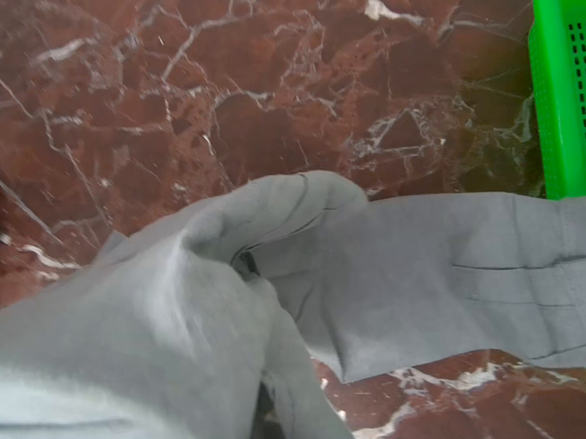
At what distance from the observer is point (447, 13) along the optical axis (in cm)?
39.9

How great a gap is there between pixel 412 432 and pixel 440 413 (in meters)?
0.030

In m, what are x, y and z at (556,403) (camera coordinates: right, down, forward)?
(0.217, 0.145, 0.342)

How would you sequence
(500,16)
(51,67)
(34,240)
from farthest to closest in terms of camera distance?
(51,67)
(34,240)
(500,16)

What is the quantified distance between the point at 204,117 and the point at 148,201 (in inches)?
4.87

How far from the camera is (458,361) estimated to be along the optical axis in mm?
354

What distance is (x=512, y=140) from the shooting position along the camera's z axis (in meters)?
0.373

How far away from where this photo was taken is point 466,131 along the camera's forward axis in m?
0.380

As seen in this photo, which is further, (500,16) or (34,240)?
(34,240)

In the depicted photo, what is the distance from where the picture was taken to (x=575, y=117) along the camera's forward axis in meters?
0.275

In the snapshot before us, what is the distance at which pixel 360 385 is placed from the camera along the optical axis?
359 mm

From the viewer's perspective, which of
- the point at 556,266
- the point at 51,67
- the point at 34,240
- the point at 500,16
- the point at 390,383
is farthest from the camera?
the point at 51,67

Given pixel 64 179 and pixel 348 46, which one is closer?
pixel 348 46

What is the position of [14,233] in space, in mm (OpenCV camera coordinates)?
(-403, 21, 435)

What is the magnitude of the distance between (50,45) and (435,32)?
543 mm

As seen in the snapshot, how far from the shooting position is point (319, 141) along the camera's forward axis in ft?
1.302

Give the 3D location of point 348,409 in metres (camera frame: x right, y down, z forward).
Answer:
(0.050, 0.173, 0.358)

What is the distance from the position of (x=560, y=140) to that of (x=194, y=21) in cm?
41.4

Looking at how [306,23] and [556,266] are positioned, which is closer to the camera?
[556,266]

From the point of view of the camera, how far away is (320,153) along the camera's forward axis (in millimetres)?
395

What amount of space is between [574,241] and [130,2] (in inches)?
22.03

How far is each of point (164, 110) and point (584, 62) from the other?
445 millimetres

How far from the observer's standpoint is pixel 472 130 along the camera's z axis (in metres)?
0.379
